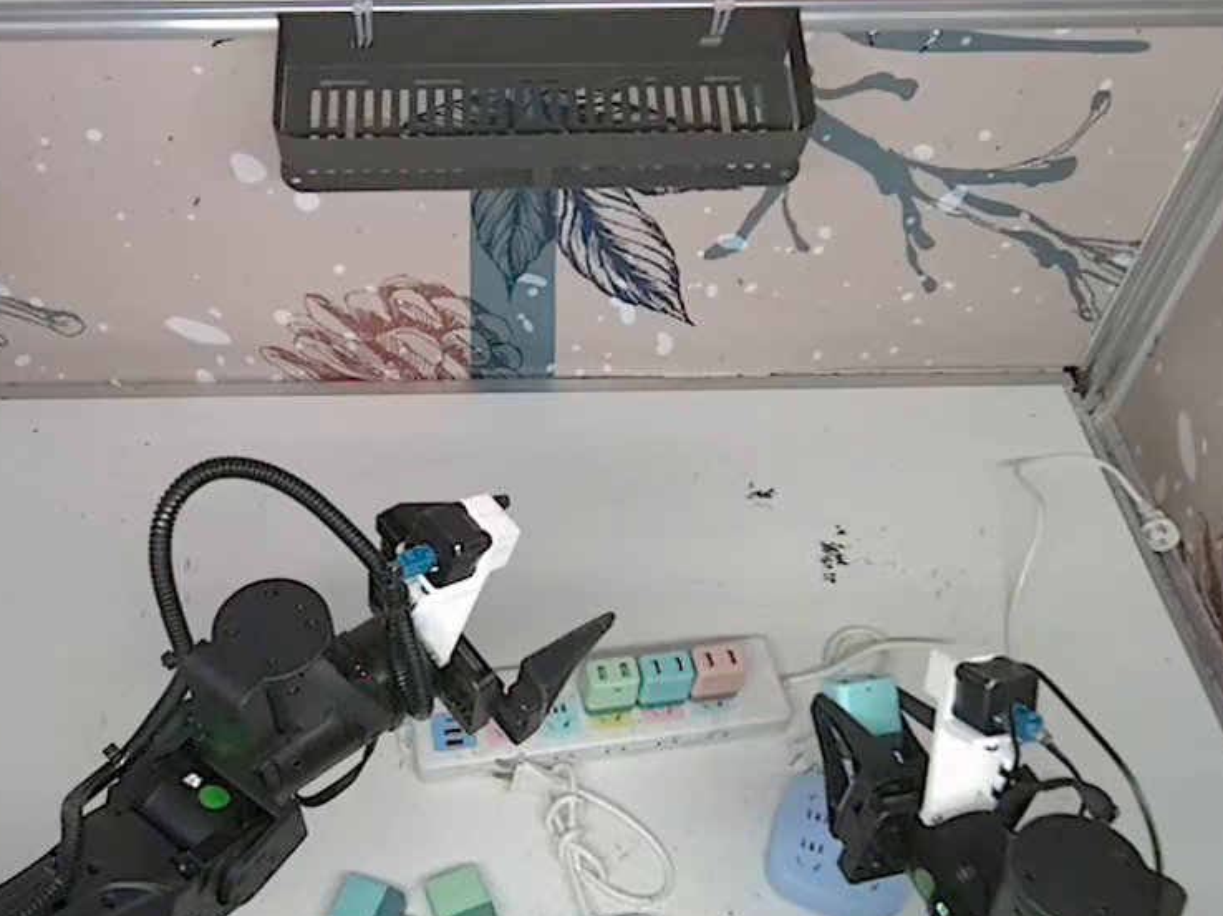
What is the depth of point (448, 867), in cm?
90.0
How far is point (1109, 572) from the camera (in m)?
1.069
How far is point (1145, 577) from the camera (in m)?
1.083
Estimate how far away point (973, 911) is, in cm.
60.7
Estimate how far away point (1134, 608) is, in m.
1.063
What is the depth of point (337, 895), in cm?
89.4
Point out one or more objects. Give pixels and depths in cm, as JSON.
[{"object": "white cube socket cable", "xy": [604, 842], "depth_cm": 92.4}, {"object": "teal charger plug", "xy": [370, 910], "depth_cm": 87.1}, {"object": "white power strip cable", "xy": [1162, 535], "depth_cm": 114.4}]
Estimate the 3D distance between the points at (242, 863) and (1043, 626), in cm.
76.7
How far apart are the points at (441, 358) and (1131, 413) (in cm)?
72.6
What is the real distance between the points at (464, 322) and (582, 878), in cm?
57.8
